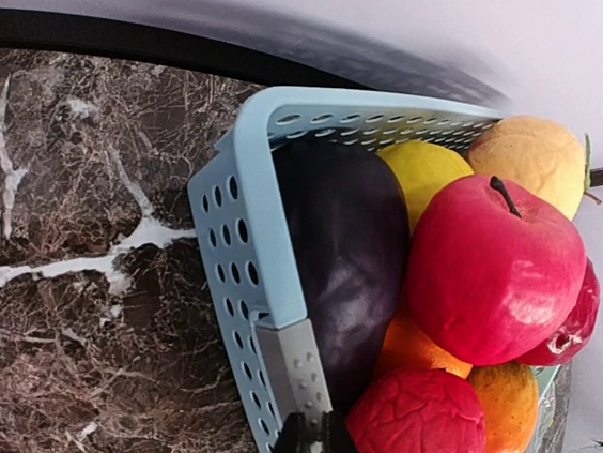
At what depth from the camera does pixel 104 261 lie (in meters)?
0.141

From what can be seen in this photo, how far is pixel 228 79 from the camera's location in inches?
7.30

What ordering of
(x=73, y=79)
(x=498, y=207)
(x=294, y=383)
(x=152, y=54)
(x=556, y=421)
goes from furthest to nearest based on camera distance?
(x=556, y=421)
(x=152, y=54)
(x=73, y=79)
(x=498, y=207)
(x=294, y=383)

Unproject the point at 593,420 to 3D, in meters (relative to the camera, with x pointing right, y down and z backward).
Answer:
(0.651, 0.429, -0.554)

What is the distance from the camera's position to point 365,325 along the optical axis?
11.9 centimetres

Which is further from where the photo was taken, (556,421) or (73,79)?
(556,421)

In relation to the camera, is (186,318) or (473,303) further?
(186,318)

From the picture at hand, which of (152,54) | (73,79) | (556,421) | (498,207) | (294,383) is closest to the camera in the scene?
(294,383)

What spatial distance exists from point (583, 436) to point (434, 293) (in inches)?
34.65

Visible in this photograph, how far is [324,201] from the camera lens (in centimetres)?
11.8

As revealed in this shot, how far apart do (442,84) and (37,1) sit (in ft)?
0.945

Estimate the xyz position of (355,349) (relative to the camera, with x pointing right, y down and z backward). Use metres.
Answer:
(0.018, 0.042, -0.120)

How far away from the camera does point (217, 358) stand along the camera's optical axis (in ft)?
0.544

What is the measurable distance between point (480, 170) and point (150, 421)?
0.205 meters

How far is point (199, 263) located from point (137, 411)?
0.075 meters

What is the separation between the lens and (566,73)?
0.771 ft

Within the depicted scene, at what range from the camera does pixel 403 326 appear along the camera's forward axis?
5.35 inches

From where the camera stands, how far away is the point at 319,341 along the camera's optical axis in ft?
0.375

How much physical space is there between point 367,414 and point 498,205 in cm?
8.7

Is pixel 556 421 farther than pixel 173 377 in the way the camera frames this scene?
Yes

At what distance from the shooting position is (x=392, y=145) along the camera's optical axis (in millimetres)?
177

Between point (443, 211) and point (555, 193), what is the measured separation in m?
0.091

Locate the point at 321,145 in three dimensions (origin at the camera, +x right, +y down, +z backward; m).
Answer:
(0.007, -0.030, -0.133)
